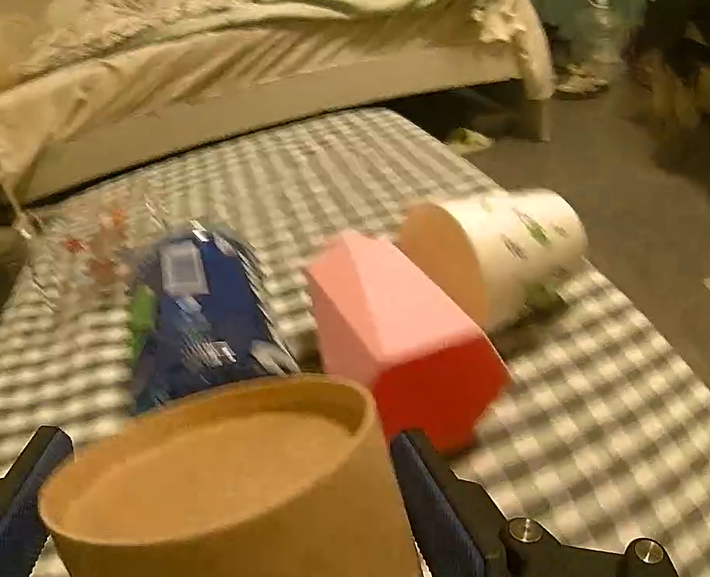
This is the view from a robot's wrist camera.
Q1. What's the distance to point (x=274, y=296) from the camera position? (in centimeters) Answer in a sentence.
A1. Point (x=274, y=296) appears at a camera distance of 28.3 centimeters.

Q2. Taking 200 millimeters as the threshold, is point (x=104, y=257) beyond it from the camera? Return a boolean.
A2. true

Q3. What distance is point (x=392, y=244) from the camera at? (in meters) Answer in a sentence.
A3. In this image, the depth of point (x=392, y=244) is roughly 0.234 meters.

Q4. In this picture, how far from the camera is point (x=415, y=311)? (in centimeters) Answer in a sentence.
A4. The distance from the camera to point (x=415, y=311) is 17.5 centimeters.

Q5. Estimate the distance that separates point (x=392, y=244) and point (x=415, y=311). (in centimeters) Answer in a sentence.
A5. As the crow flies, point (x=392, y=244) to point (x=415, y=311) is 6.6 centimeters.

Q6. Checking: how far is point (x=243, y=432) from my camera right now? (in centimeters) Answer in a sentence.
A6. From the viewpoint of this photo, point (x=243, y=432) is 10.3 centimeters away.

